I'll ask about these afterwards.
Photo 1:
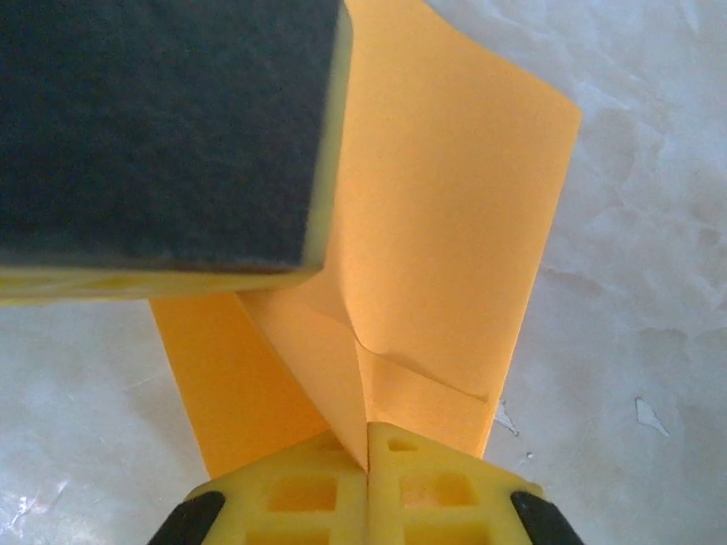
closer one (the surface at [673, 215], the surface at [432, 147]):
The surface at [432, 147].
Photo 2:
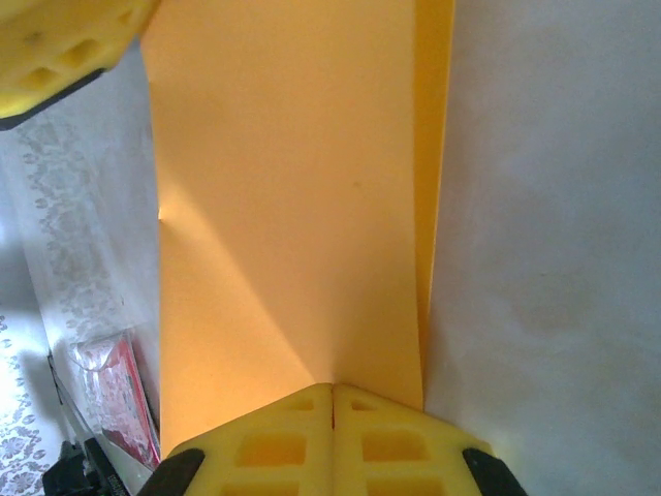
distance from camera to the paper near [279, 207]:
9.1 cm.
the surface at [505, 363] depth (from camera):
6.1 cm.
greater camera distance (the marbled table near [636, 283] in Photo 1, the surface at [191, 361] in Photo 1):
The marbled table near [636, 283] in Photo 1.
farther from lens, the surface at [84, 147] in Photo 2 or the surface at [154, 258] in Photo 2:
The surface at [84, 147] in Photo 2.
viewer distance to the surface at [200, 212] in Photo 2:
11.7 cm.
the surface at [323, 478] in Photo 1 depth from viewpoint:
7.0 cm.
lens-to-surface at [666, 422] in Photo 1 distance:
14.1 cm.
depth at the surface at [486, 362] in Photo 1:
12.4 cm.
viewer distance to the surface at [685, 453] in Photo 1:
14.1 cm.
